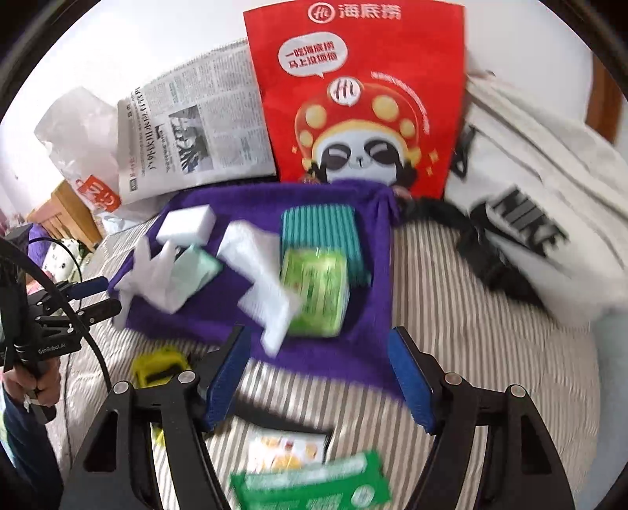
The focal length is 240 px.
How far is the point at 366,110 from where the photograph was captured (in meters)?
0.222

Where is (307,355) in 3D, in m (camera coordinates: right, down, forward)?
(-0.009, 0.068, 0.176)

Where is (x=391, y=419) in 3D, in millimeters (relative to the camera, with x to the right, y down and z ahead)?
(60, 127, 165)

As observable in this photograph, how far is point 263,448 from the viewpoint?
0.518 feet

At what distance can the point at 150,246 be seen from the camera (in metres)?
0.290

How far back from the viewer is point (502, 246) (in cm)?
20.8

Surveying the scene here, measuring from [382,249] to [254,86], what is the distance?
24.5 cm

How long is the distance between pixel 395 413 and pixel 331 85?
1.071ft

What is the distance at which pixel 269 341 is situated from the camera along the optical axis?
0.566 ft

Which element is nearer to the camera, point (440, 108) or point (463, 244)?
point (440, 108)

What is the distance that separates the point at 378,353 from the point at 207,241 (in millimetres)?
262

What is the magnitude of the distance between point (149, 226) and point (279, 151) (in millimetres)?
296

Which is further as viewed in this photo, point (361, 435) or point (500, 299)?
point (500, 299)

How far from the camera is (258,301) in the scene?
23.9 centimetres

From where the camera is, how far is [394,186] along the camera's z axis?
28.9cm

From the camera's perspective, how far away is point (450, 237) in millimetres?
273

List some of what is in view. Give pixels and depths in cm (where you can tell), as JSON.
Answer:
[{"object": "white sponge block", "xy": [187, 226], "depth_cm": 29.1}, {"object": "white Nike bag", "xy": [542, 188]}, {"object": "purple towel", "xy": [271, 204], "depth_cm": 32.4}, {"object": "green tissue pack", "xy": [316, 292], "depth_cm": 20.7}, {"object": "mint cloth", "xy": [200, 267], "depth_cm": 27.1}, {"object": "white cloth", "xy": [263, 275], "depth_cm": 17.6}]

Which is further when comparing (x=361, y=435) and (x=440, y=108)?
(x=440, y=108)
